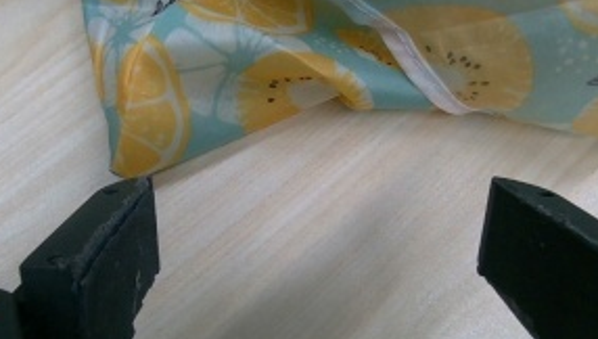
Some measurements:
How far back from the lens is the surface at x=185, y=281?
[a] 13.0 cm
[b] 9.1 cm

a

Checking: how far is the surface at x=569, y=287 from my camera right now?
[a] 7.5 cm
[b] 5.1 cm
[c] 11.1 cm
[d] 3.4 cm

a

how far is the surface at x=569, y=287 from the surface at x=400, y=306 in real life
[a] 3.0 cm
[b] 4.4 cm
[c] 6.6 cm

c

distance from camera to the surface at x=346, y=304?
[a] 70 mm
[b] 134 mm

b

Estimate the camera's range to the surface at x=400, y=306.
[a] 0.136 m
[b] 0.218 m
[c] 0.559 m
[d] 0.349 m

a

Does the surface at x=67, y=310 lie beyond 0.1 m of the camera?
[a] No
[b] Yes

a

